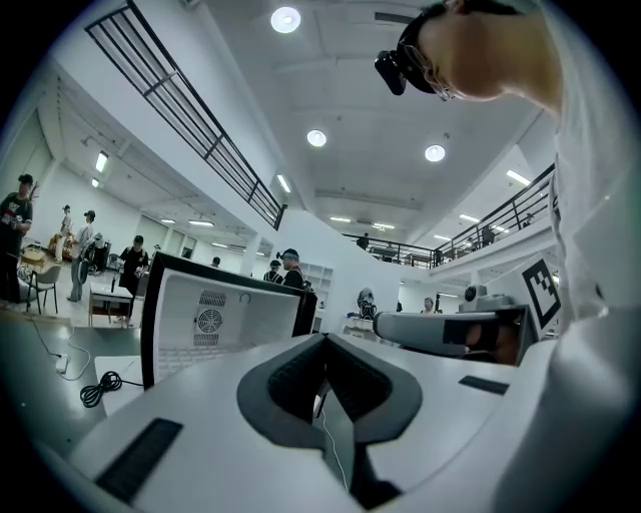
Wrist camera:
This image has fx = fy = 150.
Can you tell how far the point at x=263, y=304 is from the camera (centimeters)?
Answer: The distance from the camera to the point at x=263, y=304 is 54.6 cm.
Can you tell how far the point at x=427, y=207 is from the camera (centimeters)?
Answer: The distance from the camera to the point at x=427, y=207 is 496.1 cm.
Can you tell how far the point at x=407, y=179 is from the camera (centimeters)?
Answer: The distance from the camera to the point at x=407, y=179 is 415.6 cm.
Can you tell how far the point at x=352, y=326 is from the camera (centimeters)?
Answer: The distance from the camera to the point at x=352, y=326 is 338.2 cm.
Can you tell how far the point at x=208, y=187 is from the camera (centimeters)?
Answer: The distance from the camera to the point at x=208, y=187 is 217.5 cm.
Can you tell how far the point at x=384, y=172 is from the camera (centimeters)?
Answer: The distance from the camera to the point at x=384, y=172 is 417.9 cm.
